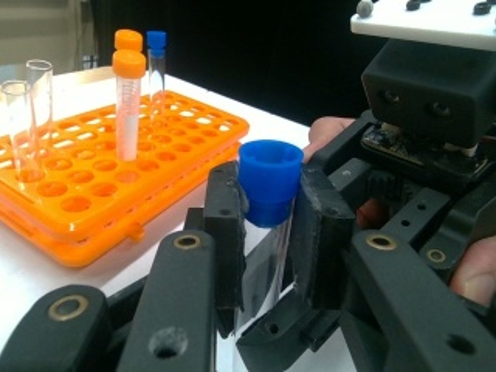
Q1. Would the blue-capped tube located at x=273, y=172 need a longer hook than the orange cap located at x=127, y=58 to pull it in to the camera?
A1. No.

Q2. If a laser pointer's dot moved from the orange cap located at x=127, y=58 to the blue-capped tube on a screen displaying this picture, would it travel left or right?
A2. Right.

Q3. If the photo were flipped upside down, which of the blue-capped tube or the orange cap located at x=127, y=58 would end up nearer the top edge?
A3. The blue-capped tube.

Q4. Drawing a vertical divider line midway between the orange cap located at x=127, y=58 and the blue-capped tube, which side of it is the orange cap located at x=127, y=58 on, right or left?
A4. Left.

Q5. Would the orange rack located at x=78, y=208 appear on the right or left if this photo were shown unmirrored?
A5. Left.

